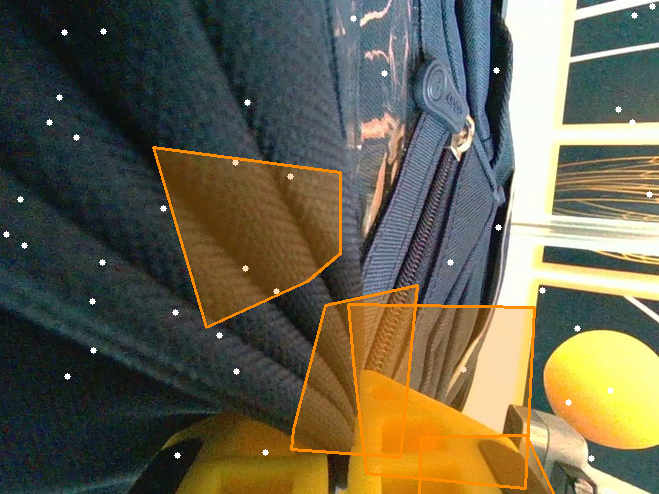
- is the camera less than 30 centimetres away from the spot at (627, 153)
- Nope
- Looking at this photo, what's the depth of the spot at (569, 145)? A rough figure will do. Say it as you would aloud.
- Fifty-five centimetres
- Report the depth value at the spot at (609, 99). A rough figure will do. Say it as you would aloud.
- Forty-six centimetres
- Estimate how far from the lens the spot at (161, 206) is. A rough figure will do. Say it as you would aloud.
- Five centimetres
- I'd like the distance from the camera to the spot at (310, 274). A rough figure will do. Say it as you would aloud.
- Seven centimetres
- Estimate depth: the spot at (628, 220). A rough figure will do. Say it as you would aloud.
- Sixty-eight centimetres
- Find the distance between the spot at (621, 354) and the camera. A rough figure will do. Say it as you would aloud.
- Sixty-five centimetres
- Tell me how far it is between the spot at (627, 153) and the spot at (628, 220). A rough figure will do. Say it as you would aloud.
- Nineteen centimetres
